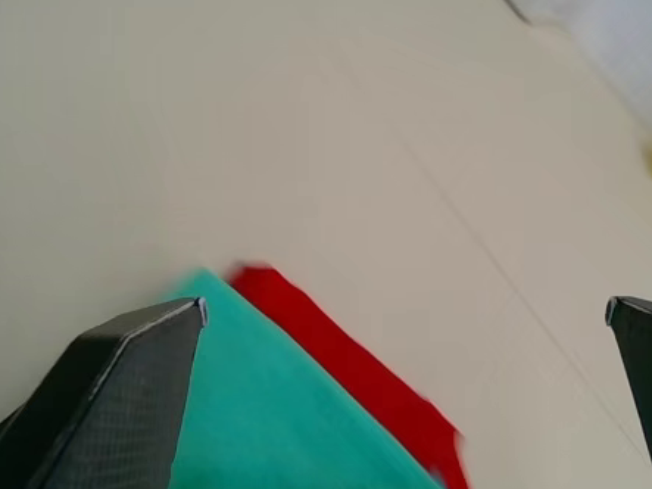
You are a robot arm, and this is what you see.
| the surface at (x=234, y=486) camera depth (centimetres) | 16.4 |
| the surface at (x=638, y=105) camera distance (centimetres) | 61.4 |
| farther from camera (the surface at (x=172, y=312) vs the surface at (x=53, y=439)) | surface at (x=172, y=312) |
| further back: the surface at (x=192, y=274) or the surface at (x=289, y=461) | surface at (x=192, y=274) |
